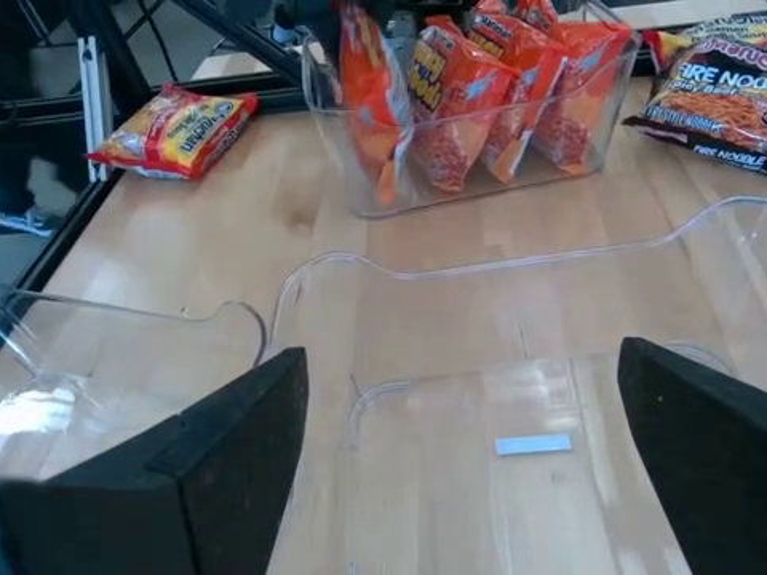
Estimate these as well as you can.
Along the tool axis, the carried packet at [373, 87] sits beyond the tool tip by 30.9 centimetres.
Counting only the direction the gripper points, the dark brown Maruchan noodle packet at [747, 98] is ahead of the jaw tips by 34.6 centimetres.
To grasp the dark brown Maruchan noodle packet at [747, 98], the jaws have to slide right.
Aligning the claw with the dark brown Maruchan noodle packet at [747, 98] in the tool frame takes 26.2 centimetres to the right and 5.3 centimetres up.
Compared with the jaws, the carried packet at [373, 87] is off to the left.
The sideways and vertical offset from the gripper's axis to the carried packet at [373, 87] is 3.8 centimetres to the left and 6.0 centimetres up.
